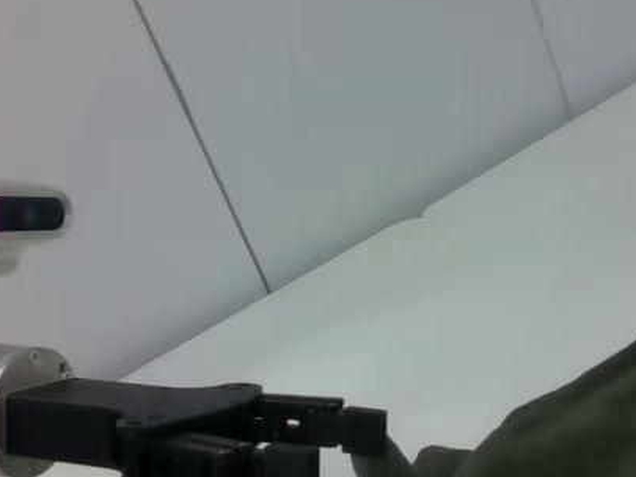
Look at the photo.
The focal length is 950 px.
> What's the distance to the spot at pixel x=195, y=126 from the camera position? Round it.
From the viewpoint of this photo, the spot at pixel x=195, y=126 is 34 inches away.
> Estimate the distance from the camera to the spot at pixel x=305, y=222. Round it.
The depth of the spot at pixel x=305, y=222 is 36 inches.
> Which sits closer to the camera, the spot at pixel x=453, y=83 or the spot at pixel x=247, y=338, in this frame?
Comparing the spot at pixel x=453, y=83 and the spot at pixel x=247, y=338, the smaller distance from the camera belongs to the spot at pixel x=247, y=338.
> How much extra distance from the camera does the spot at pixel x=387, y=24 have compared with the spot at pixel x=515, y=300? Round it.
Along the depth axis, the spot at pixel x=387, y=24 lies beyond the spot at pixel x=515, y=300 by 10 inches.
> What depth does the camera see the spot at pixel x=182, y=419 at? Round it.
From the viewpoint of this photo, the spot at pixel x=182, y=419 is 15 inches away.
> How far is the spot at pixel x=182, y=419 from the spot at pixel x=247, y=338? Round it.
distance from the spot at pixel x=182, y=419 to the spot at pixel x=247, y=338 is roughly 17 inches
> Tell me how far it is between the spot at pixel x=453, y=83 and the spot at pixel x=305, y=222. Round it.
The spot at pixel x=305, y=222 lies at a distance from the spot at pixel x=453, y=83 of about 8 inches.
